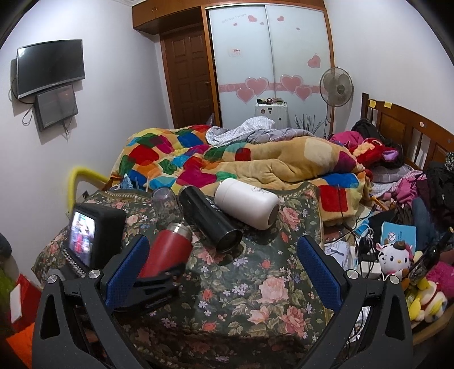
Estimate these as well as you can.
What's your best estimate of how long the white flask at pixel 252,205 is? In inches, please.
It comes to about 5.6 in.

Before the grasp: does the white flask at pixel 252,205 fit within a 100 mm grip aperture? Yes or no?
yes

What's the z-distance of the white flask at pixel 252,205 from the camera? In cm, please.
Depth: 34.0 cm.

